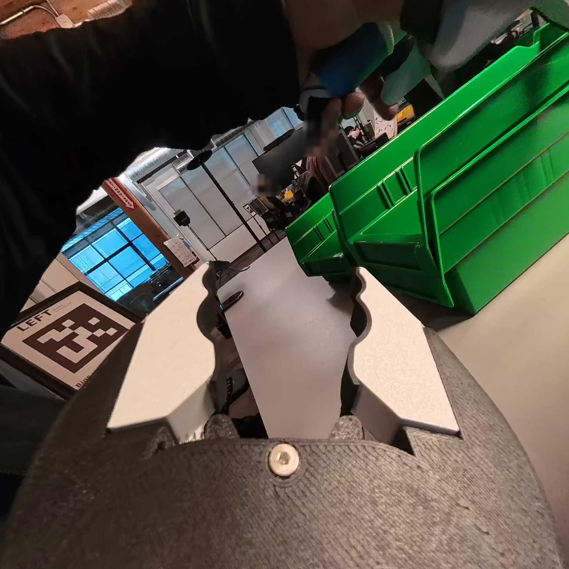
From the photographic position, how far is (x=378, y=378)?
0.071 m

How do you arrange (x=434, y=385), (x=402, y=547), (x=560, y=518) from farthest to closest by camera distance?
(x=560, y=518) → (x=434, y=385) → (x=402, y=547)

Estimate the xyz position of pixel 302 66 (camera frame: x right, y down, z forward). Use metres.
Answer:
(0.014, -0.164, 0.192)

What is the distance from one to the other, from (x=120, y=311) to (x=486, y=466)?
32.85 inches

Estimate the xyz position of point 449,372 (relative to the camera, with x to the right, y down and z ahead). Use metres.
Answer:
(0.049, 0.026, 0.074)

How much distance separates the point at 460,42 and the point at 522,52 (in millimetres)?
186

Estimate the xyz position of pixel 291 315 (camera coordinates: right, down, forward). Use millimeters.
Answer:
(11, 46, 364)

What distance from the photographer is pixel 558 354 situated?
13.4cm

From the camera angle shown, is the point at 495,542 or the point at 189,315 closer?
the point at 495,542

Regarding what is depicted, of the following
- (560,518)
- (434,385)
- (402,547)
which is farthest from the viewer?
(560,518)

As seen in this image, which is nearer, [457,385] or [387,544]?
[387,544]

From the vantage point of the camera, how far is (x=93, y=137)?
22.7 cm

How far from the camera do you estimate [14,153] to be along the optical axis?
0.736 ft

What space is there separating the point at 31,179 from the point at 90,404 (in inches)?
11.43

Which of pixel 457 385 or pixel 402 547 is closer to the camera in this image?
pixel 402 547

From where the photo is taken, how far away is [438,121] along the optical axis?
0.790 ft

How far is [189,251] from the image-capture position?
2.763 metres

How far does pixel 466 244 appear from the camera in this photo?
16.5 cm

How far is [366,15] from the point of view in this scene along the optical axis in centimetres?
16.1

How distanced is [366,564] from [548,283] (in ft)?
0.714

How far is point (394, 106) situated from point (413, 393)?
0.284 meters

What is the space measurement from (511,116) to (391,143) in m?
0.095

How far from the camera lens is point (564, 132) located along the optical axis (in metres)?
0.167
